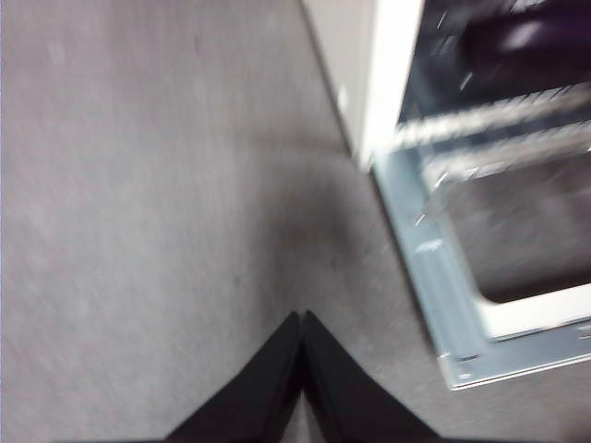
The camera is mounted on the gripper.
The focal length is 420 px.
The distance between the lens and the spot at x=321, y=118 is 37 cm.
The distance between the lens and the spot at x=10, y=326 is 32 cm.
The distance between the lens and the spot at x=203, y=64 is 41 cm.
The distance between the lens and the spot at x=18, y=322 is 32 cm.
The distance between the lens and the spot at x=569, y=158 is 34 cm.
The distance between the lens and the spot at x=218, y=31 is 43 cm.
